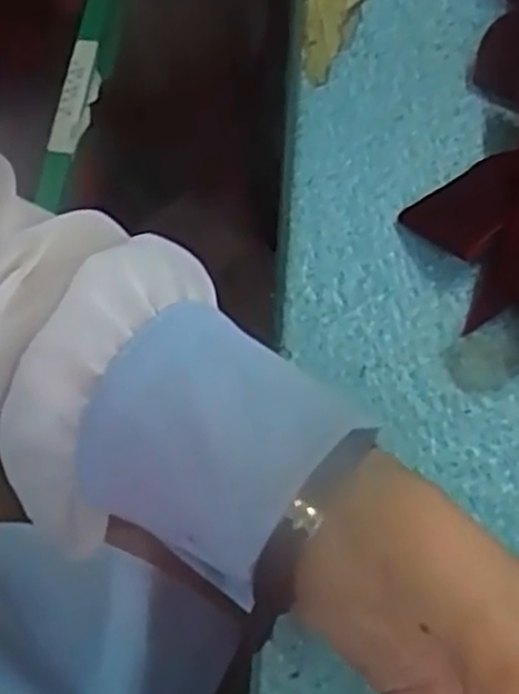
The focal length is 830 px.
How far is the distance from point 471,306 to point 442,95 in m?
0.107

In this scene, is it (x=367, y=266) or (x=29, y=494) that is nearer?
(x=29, y=494)

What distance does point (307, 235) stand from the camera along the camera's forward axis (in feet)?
1.124

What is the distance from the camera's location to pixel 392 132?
0.365 m

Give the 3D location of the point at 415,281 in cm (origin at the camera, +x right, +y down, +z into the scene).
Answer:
(6.3, -2.6, 33.6)

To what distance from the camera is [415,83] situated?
37.8cm

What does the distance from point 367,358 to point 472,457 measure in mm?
53

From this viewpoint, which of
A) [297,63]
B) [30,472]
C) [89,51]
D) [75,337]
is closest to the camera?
[75,337]

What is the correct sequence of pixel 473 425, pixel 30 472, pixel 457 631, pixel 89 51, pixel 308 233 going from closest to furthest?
1. pixel 457 631
2. pixel 30 472
3. pixel 473 425
4. pixel 308 233
5. pixel 89 51

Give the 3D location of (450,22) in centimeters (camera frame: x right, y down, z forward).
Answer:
(9.1, -15.4, 39.2)

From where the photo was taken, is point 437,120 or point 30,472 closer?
point 30,472

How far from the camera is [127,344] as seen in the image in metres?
0.241

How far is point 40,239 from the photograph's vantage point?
0.245m

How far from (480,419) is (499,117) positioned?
142 millimetres

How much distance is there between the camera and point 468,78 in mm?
373

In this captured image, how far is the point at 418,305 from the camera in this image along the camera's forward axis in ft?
1.090

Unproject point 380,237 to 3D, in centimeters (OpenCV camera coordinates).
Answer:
(5.0, -4.5, 34.5)

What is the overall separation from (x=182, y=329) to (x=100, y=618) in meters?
0.200

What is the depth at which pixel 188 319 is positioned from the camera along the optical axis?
9.77 inches

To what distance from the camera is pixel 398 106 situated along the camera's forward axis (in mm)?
371

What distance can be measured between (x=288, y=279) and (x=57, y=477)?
0.125 metres

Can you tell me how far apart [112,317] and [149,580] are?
0.672 ft

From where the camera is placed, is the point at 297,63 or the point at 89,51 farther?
the point at 89,51
